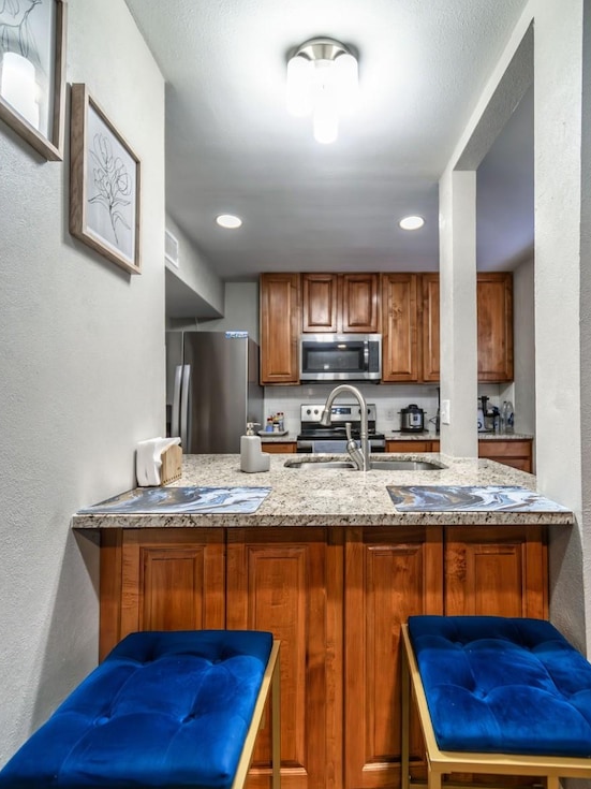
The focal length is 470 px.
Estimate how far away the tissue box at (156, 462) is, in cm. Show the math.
Endpoints: (159, 437), (159, 486)
Physical size ≈ 16.1 cm
Apparent size = 486 - 437 = 49 px
Depth = focal length * physical size / apparent size = 470 * 16.1 / 49 = 154.4 cm
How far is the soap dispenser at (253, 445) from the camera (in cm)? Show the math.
Endpoints: (255, 422), (255, 473)
Physical size ≈ 20.2 cm
Apparent size = 473 - 422 = 51 px
Depth = focal length * physical size / apparent size = 470 * 20.2 / 51 = 186.2 cm
